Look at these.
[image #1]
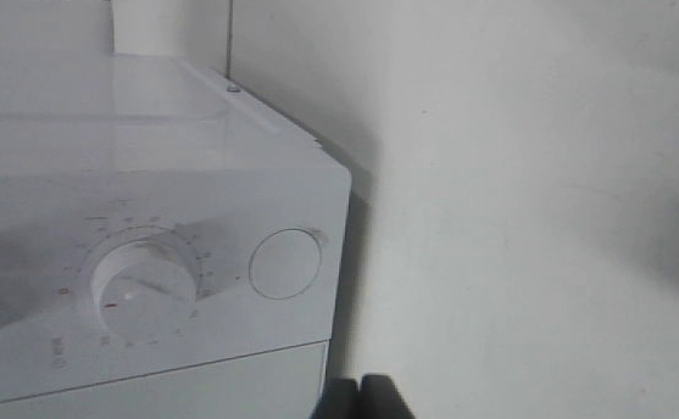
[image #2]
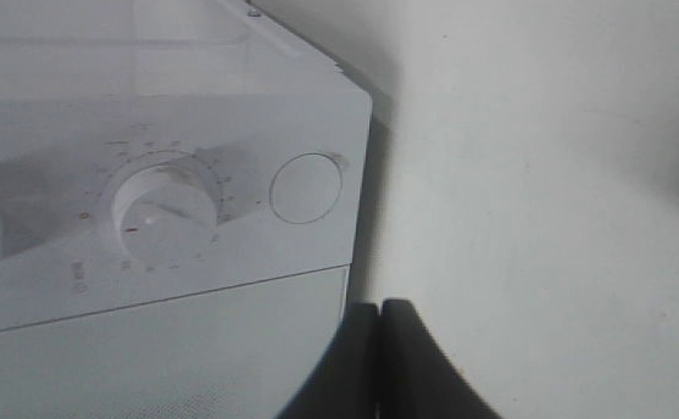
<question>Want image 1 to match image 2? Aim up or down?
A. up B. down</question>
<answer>B</answer>
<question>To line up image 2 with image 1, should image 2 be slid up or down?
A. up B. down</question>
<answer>B</answer>
